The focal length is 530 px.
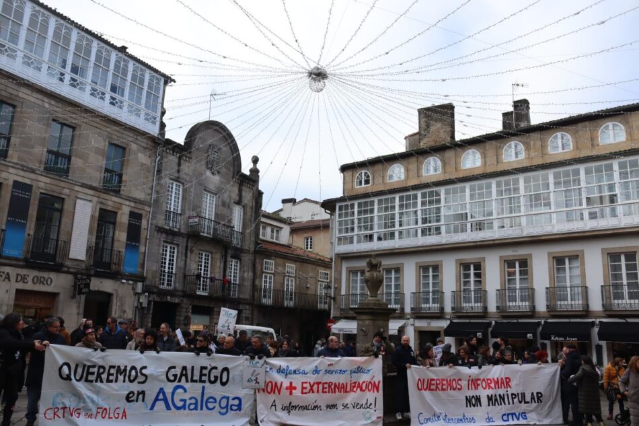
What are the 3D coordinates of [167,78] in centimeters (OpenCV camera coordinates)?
(-802, -711, 2805)

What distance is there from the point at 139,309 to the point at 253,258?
965cm

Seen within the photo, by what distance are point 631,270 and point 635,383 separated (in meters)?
15.3

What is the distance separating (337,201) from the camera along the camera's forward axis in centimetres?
3259

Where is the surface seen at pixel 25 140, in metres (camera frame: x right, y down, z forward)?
(-11.85, -2.91, 21.42)

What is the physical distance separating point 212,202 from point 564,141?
19.3 metres

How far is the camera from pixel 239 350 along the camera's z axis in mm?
11047

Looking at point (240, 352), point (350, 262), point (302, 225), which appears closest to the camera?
point (240, 352)

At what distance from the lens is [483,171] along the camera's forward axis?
90.4 ft

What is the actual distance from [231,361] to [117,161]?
61.6 ft

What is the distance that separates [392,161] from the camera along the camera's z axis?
1237 inches

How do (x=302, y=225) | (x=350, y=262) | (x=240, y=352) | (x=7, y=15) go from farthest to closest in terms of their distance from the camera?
(x=302, y=225)
(x=350, y=262)
(x=7, y=15)
(x=240, y=352)

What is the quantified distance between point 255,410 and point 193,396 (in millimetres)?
1194

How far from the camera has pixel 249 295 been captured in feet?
110

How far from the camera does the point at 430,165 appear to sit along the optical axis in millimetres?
29688

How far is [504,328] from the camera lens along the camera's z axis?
24531 millimetres

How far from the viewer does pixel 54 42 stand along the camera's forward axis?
2233 cm

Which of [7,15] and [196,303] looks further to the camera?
[196,303]

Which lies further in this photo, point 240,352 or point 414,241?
point 414,241

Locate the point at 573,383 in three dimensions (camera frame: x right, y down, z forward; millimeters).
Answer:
(5477, 3685, 11445)

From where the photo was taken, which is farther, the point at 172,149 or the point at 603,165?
the point at 172,149

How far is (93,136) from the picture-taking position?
79.0 feet

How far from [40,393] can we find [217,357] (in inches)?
108
